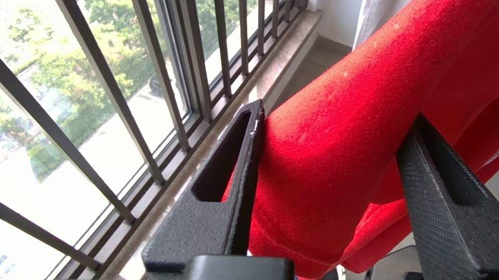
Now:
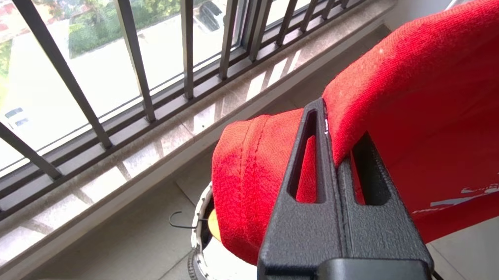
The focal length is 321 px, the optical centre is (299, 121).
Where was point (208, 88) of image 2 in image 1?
[176, 166]
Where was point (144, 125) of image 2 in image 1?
[126, 230]
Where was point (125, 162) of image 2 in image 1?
[121, 274]
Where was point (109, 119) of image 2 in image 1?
[87, 241]
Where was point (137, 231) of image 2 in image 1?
out of view
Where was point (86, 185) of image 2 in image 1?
out of view
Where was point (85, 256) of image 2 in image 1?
out of view
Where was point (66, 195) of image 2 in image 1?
out of view
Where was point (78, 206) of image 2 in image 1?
out of view
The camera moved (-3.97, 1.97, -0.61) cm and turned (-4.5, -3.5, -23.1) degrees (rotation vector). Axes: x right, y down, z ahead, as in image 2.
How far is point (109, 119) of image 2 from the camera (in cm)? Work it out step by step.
Same point in image 1: (87, 241)
Lens distortion: small
Corrected for the turn = (87, 241) rotated by (4.5, 3.5, 23.1) degrees = (93, 127)
Shift in x = 93 - 109 = -16 px
Pixels from centre = 93 - 299 = -206 px
Depth = (focal length * move right - pixels from centre * move ahead) / shift = (321 * (-3.97) - (-206) * (-0.61)) / (-16) = (-1274.37 - 125.66) / (-16) = -1400.03 / (-16) = 87.5 cm
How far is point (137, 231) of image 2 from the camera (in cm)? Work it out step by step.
Same point in image 1: out of view, so can't triangulate
Depth by eye ≈ 107.5 cm
